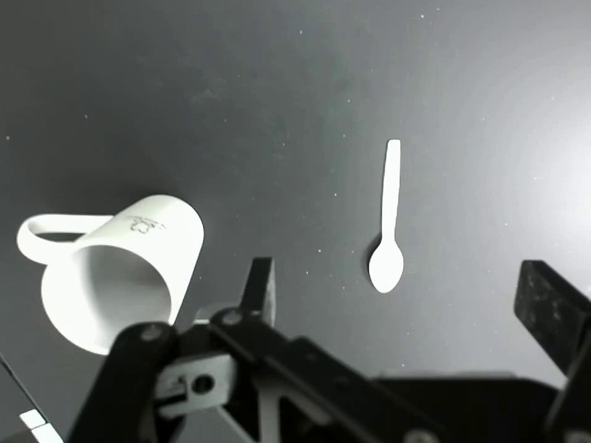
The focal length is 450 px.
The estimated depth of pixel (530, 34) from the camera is 0.35m.
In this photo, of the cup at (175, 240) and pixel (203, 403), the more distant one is the cup at (175, 240).
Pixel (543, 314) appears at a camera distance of 0.14m.
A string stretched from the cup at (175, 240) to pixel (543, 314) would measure 0.25m.
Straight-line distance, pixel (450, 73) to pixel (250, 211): 0.21m.
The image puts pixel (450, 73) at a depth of 0.36m.
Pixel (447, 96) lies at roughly 0.37m from the camera.
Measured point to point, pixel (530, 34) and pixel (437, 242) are 0.19m apart.
